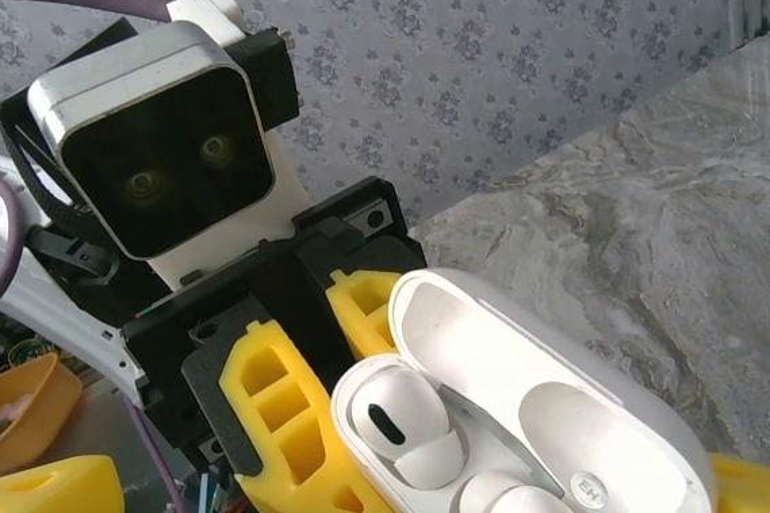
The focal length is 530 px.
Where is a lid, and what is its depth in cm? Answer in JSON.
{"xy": [632, 470], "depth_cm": 7.3}
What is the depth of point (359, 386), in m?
0.100
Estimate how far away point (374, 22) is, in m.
0.624
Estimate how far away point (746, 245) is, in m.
0.458
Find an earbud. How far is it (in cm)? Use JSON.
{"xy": [401, 417], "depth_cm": 8.7}
